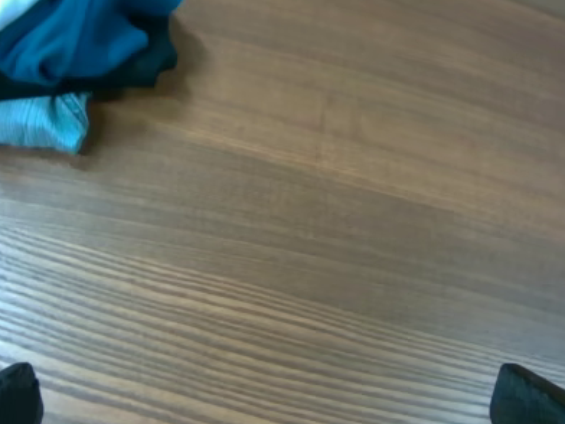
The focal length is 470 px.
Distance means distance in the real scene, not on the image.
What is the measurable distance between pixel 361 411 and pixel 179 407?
130mm

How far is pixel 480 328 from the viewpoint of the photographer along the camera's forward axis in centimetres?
39.8

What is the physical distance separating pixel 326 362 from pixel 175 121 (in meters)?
0.241

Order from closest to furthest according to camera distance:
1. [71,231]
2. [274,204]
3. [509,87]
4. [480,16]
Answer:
[71,231], [274,204], [509,87], [480,16]

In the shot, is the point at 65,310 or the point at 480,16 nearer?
the point at 65,310

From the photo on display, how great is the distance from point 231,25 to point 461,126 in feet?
0.884

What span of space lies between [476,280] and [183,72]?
0.331 metres

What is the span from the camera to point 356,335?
1.195 feet

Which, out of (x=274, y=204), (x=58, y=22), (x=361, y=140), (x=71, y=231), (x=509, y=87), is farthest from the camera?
(x=509, y=87)

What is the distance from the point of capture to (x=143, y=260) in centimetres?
34.7

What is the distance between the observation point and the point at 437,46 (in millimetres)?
569

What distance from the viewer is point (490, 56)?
1.929 ft

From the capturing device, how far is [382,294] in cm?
38.8

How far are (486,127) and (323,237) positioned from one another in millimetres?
254

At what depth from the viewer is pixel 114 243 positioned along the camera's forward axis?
347mm

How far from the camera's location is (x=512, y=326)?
0.407 m

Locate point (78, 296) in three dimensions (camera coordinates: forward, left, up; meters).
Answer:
(0.322, 0.143, -0.059)

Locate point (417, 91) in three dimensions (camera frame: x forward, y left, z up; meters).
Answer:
(0.521, -0.148, 0.133)

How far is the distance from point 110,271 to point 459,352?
0.282 m

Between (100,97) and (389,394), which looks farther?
(100,97)

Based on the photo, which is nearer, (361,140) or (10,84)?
(10,84)

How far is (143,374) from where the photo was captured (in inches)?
12.19

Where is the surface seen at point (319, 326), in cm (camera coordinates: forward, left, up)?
(36.0, -2.8, -8.8)
